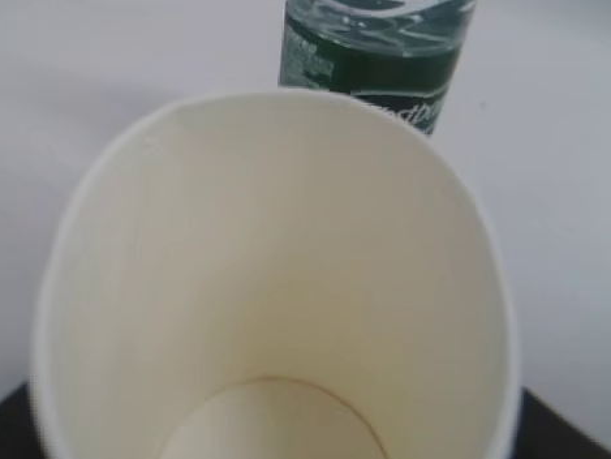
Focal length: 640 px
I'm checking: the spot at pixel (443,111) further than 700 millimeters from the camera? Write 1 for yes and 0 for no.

0

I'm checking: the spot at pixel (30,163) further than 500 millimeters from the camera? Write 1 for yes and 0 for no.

0

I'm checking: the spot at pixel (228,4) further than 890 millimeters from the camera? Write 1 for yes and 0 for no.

0

